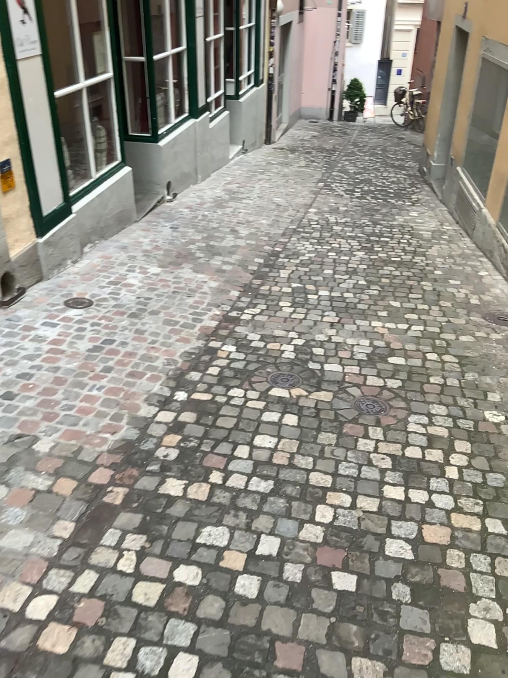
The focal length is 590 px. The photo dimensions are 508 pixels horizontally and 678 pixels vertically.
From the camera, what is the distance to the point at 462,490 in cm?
241

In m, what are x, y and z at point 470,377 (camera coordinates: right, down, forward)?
(1.20, 0.21, 3.27)

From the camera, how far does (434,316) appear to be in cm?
405

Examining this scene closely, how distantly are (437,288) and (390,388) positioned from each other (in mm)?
1677

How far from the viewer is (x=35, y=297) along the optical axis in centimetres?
394

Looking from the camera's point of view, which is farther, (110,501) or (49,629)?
(110,501)

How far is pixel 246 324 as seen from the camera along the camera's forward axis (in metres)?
3.84

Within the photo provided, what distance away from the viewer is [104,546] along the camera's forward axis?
6.80 ft

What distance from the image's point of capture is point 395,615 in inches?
73.3

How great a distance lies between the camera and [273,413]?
2.89 meters

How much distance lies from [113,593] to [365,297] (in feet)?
9.83

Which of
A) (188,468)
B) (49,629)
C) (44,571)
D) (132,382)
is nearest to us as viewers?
(49,629)

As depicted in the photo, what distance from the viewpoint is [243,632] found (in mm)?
1788

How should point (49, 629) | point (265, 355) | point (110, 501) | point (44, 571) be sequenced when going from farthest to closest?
point (265, 355), point (110, 501), point (44, 571), point (49, 629)

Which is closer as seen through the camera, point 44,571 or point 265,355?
point 44,571

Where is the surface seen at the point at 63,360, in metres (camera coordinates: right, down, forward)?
(-1.04, 0.12, 3.21)

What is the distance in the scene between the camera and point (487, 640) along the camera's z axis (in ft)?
5.90

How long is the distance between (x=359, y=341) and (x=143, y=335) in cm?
133

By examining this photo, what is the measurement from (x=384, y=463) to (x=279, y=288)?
2139mm

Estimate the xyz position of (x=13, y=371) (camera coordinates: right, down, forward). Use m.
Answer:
(-1.25, 0.17, 3.05)

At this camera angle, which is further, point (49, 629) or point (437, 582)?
point (437, 582)

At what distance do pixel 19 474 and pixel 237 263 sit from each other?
2.90 meters

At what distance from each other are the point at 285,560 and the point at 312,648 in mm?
346
